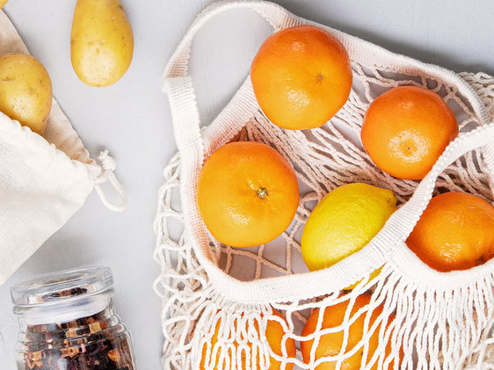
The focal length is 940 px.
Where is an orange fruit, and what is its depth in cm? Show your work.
Position in the image: (247, 193)
Opposite edges: (244, 246), (249, 141)
Size in the image = sqrt((249 - 244)^2 + (246 - 141)^2) = 105 px
Actual size: about 7.1 cm
Depth = focal length * actual size / size in the image = 940 * 7.1 / 105 = 63.6 cm
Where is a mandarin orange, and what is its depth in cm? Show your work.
Position in the image: (301, 77)
Opposite edges: (285, 128), (316, 27)
Size in the image = sqrt((316 - 285)^2 + (128 - 27)^2) = 106 px
Actual size: about 7.1 cm
Depth = focal length * actual size / size in the image = 940 * 7.1 / 106 = 63.0 cm
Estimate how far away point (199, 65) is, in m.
0.712
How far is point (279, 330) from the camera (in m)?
0.662
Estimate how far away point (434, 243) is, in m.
0.634
